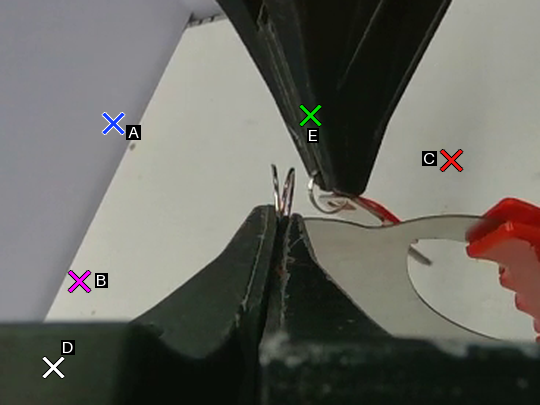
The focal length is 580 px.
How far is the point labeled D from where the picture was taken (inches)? 1.3 inches
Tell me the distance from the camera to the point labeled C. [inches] 23.3 inches
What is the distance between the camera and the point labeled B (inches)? 32.7 inches
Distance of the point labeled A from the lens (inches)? 36.6 inches
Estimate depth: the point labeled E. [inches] 7.2 inches
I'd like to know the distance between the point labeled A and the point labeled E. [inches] 31.5 inches
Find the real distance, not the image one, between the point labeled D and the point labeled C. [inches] 23.4 inches
